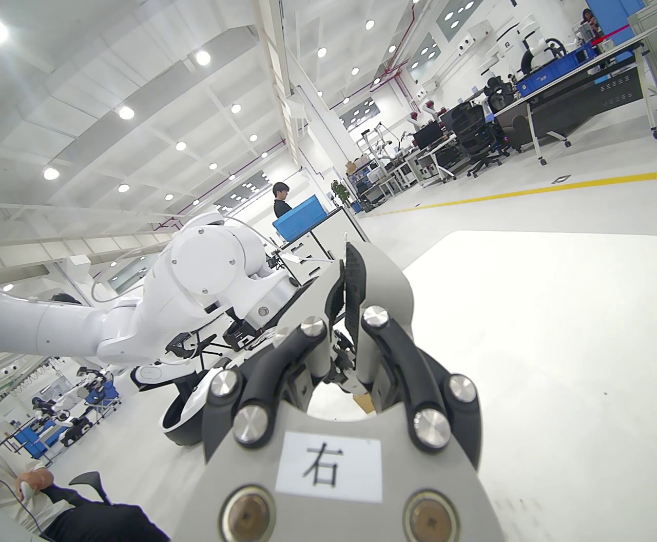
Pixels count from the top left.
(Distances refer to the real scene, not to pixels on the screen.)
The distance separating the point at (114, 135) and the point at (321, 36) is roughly 3.92 m.
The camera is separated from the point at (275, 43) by 3.42 m.
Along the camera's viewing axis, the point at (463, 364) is 0.30 m out.
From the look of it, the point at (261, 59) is 4.25 m from the camera.
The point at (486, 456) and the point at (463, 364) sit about 0.11 m from each other.
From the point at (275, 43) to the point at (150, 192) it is 4.28 m.
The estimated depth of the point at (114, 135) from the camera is 3.51 m.
